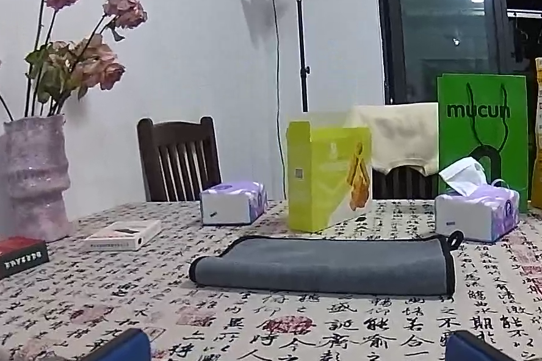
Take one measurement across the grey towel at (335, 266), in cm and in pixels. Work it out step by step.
Physical size ≈ 28.7 cm
Edge pixels: (190, 267), (453, 266)
Apparent size = √((453 - 190)² + (267 - 266)²) = 263 px
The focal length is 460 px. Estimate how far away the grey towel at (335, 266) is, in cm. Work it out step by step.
Depth = focal length · physical size / apparent size = 460 · 28.7 / 263 = 50.2 cm
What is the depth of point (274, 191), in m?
2.17
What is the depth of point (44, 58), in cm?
63.7
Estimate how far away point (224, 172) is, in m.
1.78
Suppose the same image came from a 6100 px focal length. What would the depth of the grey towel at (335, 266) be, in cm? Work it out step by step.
Depth = focal length · physical size / apparent size = 6100 · 28.7 / 263 = 665.7 cm
